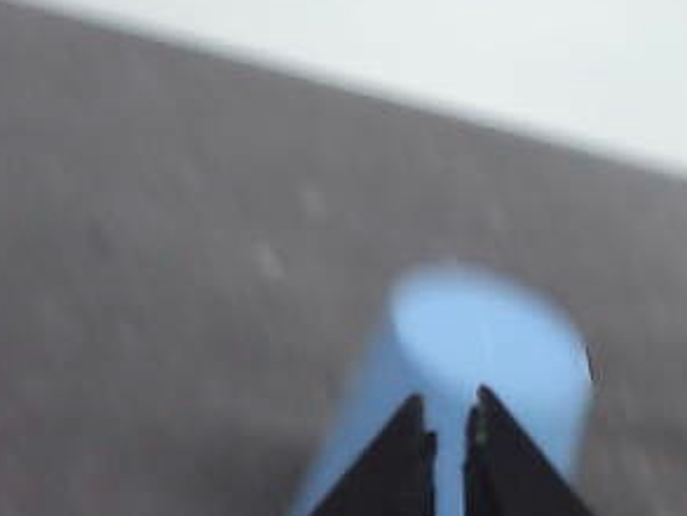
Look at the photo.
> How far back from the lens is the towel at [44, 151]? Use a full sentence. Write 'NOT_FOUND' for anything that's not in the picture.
NOT_FOUND
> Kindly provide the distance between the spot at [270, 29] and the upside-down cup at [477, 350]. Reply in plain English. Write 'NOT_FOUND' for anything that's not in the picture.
Straight-line distance, the spot at [270, 29] to the upside-down cup at [477, 350]: 49.7 cm.
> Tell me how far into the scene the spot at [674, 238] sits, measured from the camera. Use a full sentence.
The range from the camera to the spot at [674, 238] is 67.9 cm.
